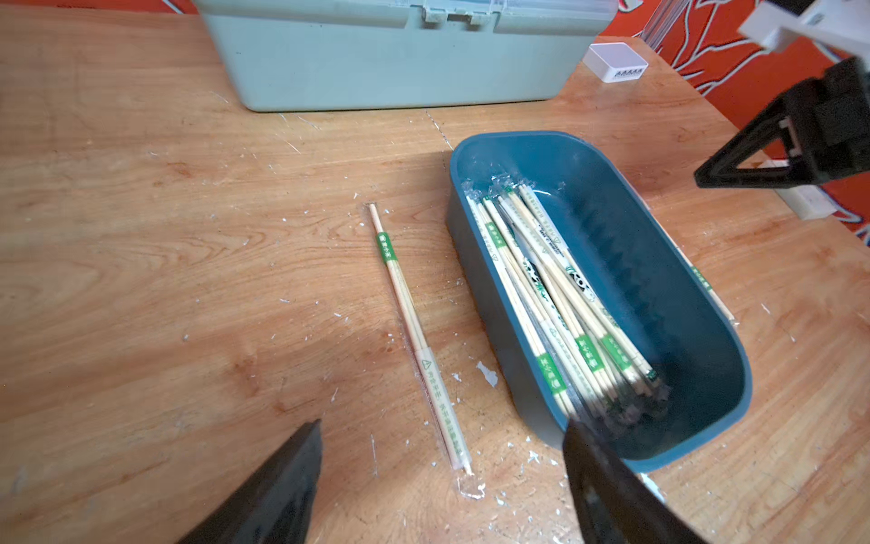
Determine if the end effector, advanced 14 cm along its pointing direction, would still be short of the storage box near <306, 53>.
yes
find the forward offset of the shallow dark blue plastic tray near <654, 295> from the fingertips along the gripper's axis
15.9 cm
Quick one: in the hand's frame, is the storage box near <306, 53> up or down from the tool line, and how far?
up by 12.2 cm
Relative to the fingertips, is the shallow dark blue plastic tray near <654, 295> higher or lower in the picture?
higher
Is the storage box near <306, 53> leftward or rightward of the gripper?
left
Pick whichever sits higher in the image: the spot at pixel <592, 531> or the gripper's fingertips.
the gripper's fingertips
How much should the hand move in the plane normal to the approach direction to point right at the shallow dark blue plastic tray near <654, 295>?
right by 18.5 cm; down by 5.3 cm
